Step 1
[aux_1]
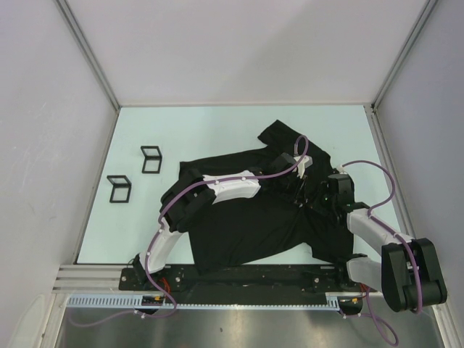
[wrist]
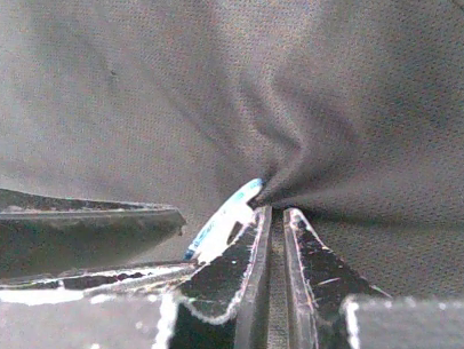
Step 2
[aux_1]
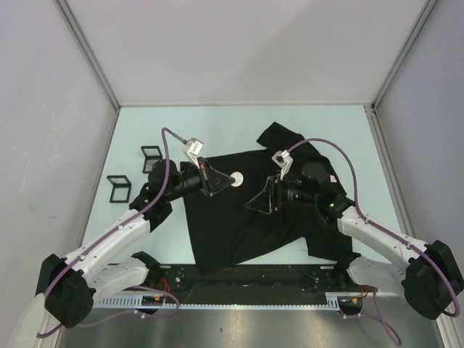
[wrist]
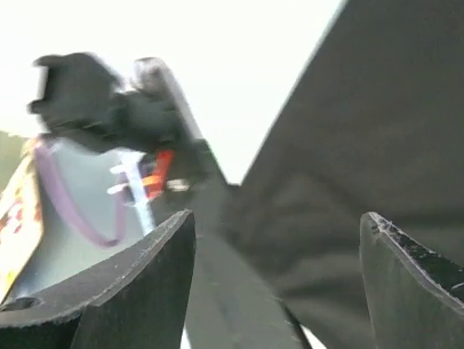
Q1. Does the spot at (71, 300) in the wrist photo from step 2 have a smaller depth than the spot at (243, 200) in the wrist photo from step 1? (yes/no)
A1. Yes

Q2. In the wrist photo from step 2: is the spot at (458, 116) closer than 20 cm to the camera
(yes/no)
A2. No

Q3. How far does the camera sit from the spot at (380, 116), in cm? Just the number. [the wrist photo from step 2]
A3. 32.8

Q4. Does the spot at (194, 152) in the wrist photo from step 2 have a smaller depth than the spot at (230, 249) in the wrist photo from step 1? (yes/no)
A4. No

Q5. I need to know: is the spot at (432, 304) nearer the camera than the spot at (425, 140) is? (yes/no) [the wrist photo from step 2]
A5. Yes

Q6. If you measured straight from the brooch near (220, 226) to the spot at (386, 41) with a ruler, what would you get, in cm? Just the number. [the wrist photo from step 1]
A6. 8.0

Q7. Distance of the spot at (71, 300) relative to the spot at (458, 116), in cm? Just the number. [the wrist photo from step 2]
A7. 27.6

